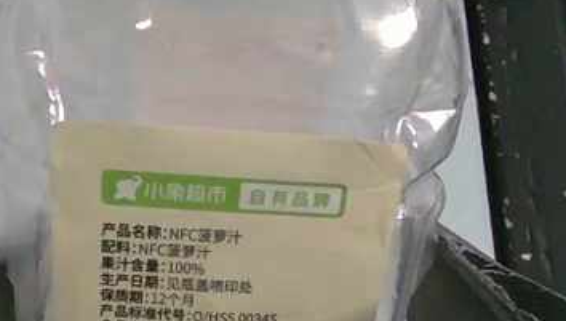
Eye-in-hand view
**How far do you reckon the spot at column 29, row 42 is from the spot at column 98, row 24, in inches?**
0.4 inches

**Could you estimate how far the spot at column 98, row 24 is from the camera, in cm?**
9.4 centimetres

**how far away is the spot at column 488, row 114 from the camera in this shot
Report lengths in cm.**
35.7 centimetres

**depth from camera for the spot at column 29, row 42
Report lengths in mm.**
96 millimetres

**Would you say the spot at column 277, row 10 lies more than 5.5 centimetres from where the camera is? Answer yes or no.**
yes

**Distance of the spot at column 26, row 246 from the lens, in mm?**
106 millimetres

